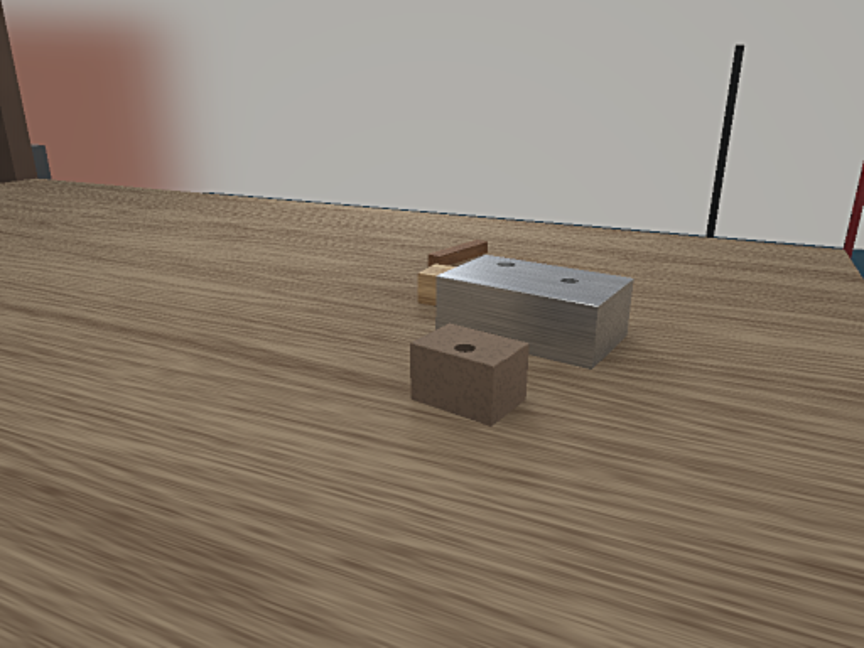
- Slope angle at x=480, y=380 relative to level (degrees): 90
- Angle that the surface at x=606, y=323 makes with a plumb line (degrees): 0
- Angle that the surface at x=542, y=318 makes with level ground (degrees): 90
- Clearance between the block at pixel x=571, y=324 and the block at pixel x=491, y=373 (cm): 6.6
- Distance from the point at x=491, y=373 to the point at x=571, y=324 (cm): 11.2
